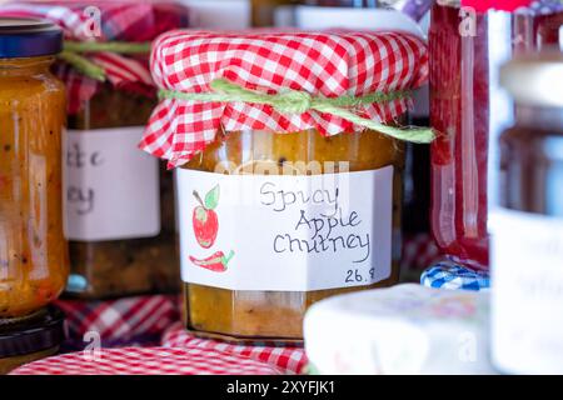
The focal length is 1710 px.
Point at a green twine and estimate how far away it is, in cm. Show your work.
Pixel: (309, 104)
Opposite edges: (162, 89), (434, 134)
Span in pixels = sqrt((434 - 162)^2 + (134 - 89)^2) = 276 px
Physical span: about 9.4 cm
Depth = focal length * physical span / span in pixels = 1710 * 9.4 / 276 = 58.2 cm
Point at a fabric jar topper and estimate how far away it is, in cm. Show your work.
Pixel: (280, 85)
Opposite edges: (160, 93), (426, 73)
Span in pixels = sqrt((426 - 160)^2 + (93 - 73)^2) = 267 px
Physical span: about 9.2 cm
Depth = focal length * physical span / span in pixels = 1710 * 9.2 / 267 = 58.9 cm
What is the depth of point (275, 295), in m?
0.604
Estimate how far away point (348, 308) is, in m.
0.520
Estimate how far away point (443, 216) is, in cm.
60.0
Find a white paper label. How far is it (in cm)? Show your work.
Pixel: (284, 229)
Opposite edges: (182, 231), (389, 229)
Span in pixels = sqrt((389 - 182)^2 + (231 - 229)^2) = 207 px
Physical span: about 7.3 cm
Depth = focal length * physical span / span in pixels = 1710 * 7.3 / 207 = 60.3 cm
